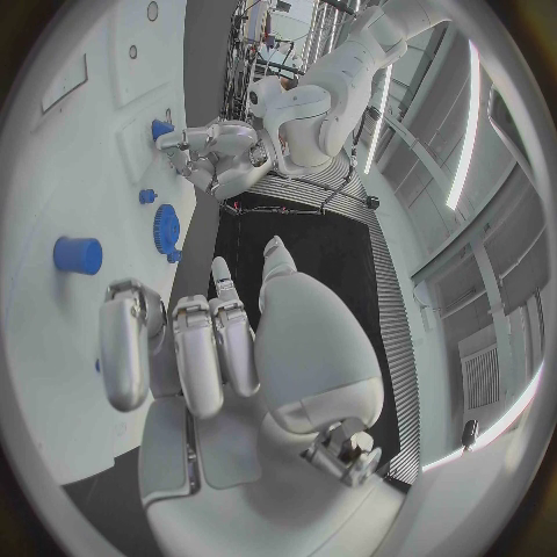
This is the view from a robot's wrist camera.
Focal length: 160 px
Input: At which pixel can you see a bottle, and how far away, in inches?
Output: Not visible.
